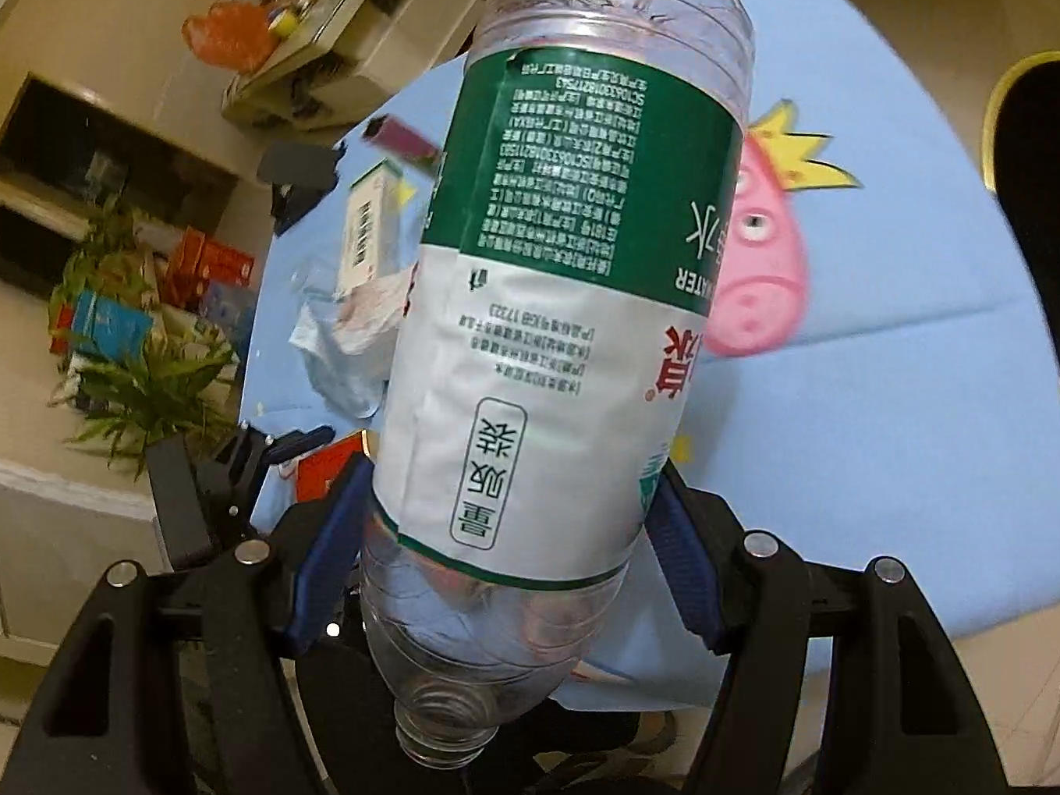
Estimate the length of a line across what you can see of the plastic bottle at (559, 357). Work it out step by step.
Actual span: about 5.8 cm
Opposite edges: (403, 319), (686, 389)
Apparent span = sqrt((686 - 403)^2 + (389 - 319)^2) = 292 px
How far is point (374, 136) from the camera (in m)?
0.28
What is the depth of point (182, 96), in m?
2.53
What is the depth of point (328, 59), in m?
1.47
